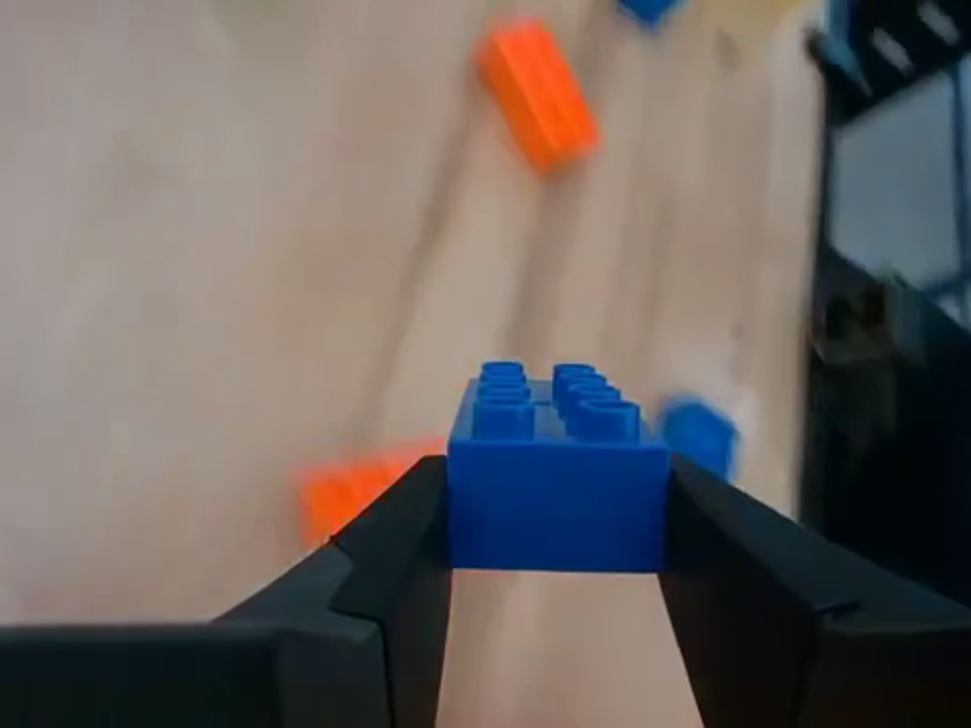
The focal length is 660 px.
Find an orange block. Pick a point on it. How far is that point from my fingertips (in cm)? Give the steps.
Where the fingertips would meet: at (551, 484), depth ≈ 11.0 cm
Orange block: at (528, 73), depth ≈ 29.7 cm
Ahead = object depth − fingertip depth = 29.7 − 11.0 = 18.7 cm
Right of the fingertips ≈ 0.7 cm
Down from the fingertips ≈ -15.4 cm
Total distance = √(ahead² + right² + down²) = √(18.7² + 0.7² + (-15.4)²) = 24.2 cm
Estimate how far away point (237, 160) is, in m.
0.243
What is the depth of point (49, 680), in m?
0.035
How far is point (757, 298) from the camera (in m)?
0.370
